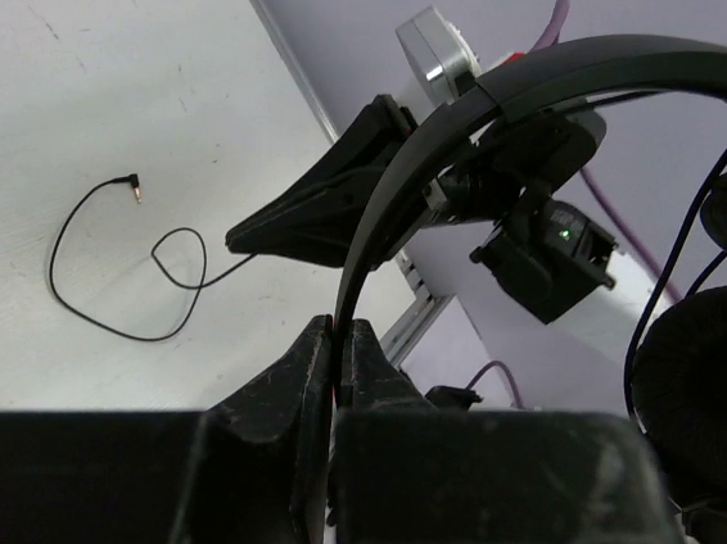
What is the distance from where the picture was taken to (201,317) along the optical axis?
505mm

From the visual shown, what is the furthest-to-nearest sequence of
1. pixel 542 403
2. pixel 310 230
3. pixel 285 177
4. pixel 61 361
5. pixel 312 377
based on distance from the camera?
pixel 542 403 > pixel 285 177 > pixel 61 361 > pixel 310 230 > pixel 312 377

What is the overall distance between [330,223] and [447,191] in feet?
0.260

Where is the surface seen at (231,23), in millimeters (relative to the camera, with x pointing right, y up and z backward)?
(-166, 313, -630)

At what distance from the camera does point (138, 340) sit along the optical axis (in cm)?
45.5

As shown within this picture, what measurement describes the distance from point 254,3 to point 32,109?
358 mm

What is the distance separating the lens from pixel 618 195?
2.044ft

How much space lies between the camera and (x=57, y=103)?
0.454 meters

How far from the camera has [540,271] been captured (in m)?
0.342

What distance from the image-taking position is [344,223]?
1.022ft

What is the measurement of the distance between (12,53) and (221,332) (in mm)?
313

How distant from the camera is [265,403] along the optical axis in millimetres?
83

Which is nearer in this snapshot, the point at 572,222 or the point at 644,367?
the point at 644,367

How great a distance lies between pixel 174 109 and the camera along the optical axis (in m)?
0.540

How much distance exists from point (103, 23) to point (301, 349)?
0.536 metres

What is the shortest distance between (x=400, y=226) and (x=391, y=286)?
421 mm

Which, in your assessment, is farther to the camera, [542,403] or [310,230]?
[542,403]

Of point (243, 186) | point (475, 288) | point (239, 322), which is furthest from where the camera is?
point (475, 288)

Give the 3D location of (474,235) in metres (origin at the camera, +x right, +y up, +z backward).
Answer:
(0.166, 0.055, -0.757)

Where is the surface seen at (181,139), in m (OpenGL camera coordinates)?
(-0.195, 0.143, -0.538)

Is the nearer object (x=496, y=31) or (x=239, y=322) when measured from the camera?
(x=239, y=322)

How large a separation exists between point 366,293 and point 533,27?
383 mm

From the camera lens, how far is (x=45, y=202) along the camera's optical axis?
42.7cm
